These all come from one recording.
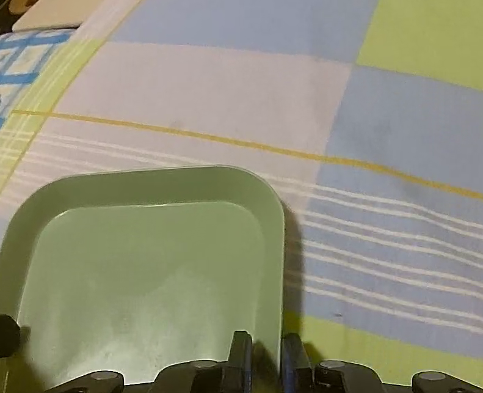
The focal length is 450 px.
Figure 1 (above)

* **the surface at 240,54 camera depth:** 269 millimeters.
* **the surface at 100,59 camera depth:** 297 millimeters.
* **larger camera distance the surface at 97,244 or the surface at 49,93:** The surface at 49,93.
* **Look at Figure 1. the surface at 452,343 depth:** 156 millimeters.
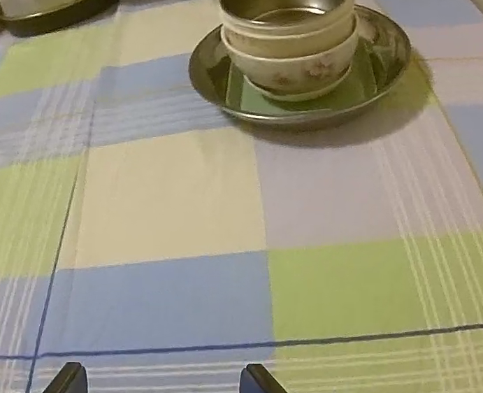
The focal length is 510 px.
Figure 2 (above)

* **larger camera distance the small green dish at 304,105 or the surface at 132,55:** The surface at 132,55.
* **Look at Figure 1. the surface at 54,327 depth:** 172 millimeters.
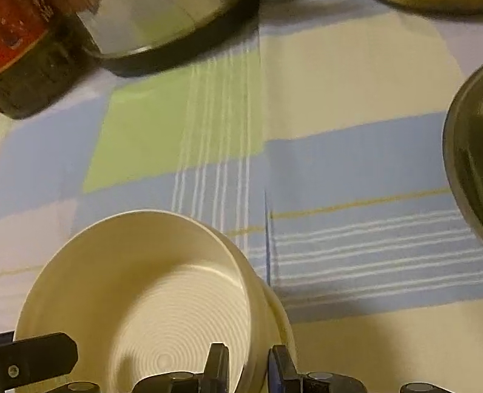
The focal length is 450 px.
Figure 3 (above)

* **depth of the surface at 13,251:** 398 millimeters.
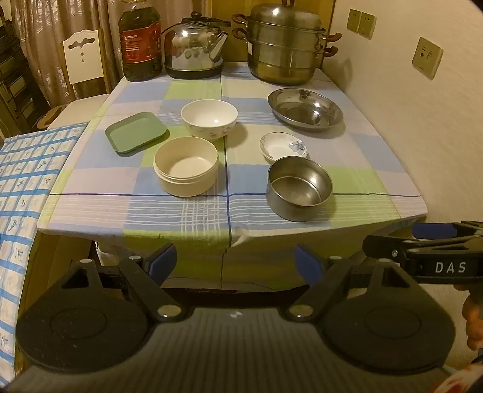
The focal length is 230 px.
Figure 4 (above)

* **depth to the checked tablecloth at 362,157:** 488 millimeters.
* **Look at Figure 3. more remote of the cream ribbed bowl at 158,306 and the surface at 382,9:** The surface at 382,9.
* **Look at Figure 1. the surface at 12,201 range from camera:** 240 millimeters.
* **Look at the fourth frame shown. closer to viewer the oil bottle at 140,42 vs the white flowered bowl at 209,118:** The white flowered bowl.
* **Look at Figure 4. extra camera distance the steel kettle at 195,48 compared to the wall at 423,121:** 259 millimeters.
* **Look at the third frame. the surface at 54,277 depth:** 182 millimeters.
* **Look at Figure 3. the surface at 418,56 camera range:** 351 millimeters.
